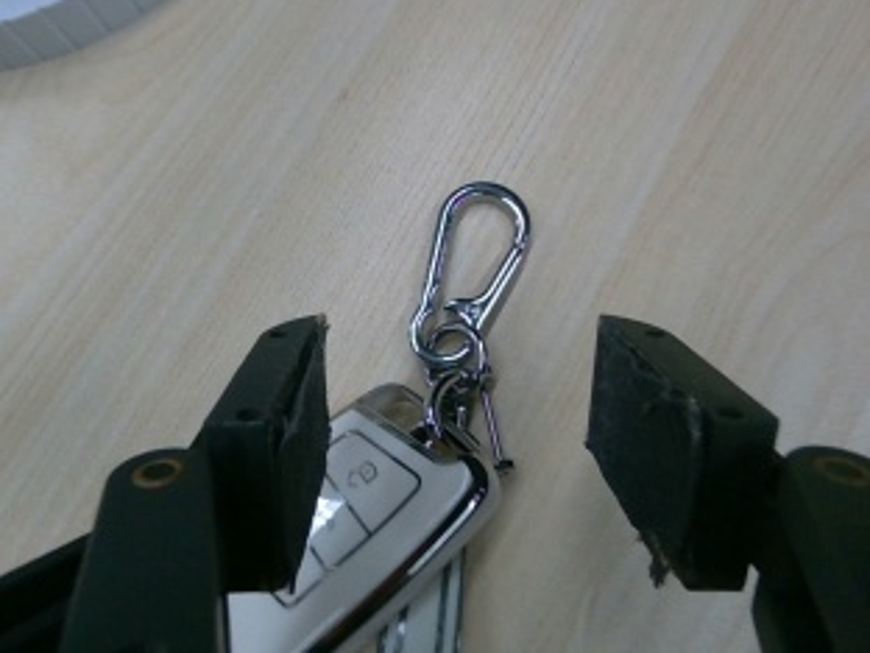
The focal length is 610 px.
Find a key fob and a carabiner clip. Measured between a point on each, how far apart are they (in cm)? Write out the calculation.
Key fob: pixel (411, 495), depth: about 11.1 cm
Carabiner clip: pixel (475, 311), depth: about 13.9 cm
Difference across the image: about 3.7 cm
Depth difference = 13.9 - 11.1 = 2.8 cm
Total distance = sqrt(difference across the image^2 + depth difference^2) = sqrt(3.7^2 + 2.8^2) = 4.6 cm
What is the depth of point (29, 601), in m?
0.061
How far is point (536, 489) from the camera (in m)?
0.132
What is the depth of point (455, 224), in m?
0.145
